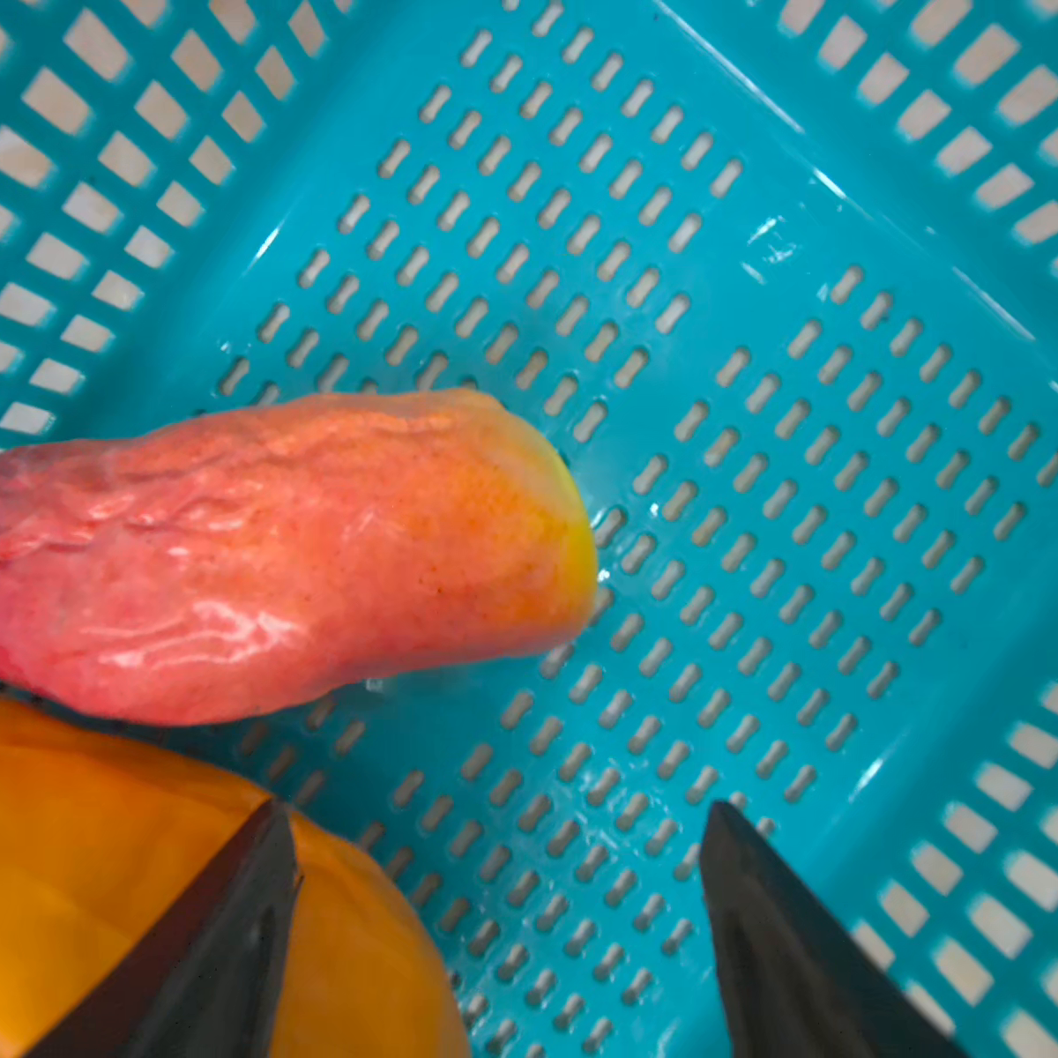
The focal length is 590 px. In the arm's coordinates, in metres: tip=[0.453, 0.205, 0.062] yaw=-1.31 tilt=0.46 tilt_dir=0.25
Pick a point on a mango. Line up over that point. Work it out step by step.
Mango: at (234, 563)
Spot straight below the gripper: (508, 733)
Error right in the picture ≈ -0.044 m
Error up in the picture ≈ 0.042 m
Picture right, in the arm's axes = (cos(yaw), sin(yaw)) = (cos(-1.31), sin(-1.31)) = (0.258, -0.966)
Picture up, in the arm's axes = (-sin(yaw), cos(yaw)) = (0.966, 0.258)
Move = error right × picture right + error up × picture up = -0.044 × (0.258, -0.966) + 0.042 × (0.966, 0.258) = (0.029, 0.053) m
Goal = tip + move = (0.453, 0.205) + (0.029, 0.053) = (0.482, 0.258) m
Length of the move = √(0.029² + 0.053²) = 0.060 m
Lined up already (within 0.02 m)? 0.060 ≥ 0.02, so no
